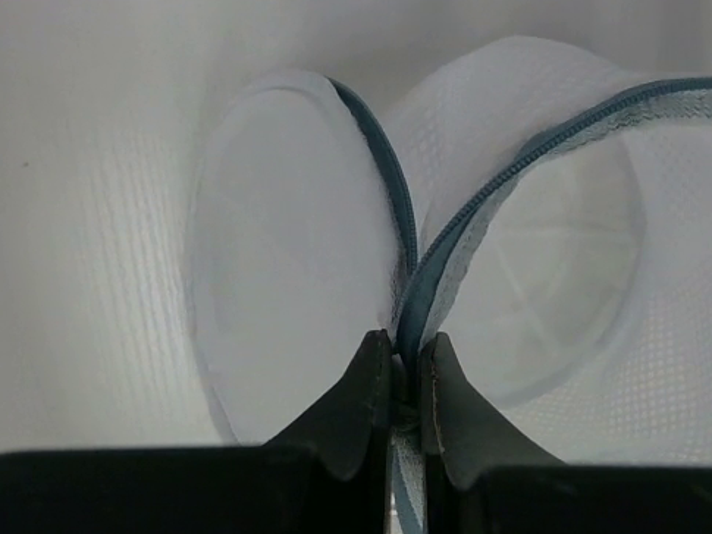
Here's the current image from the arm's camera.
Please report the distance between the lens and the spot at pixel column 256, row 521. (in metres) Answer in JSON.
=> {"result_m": 0.032}
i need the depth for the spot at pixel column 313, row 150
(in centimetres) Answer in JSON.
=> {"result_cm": 24.9}
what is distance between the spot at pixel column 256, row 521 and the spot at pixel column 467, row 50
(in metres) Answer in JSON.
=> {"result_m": 0.243}
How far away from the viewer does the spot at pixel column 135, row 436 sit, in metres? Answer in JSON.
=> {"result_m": 0.296}
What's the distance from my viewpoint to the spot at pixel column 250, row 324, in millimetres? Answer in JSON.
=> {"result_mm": 276}
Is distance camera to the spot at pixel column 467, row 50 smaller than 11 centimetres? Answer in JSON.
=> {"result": false}
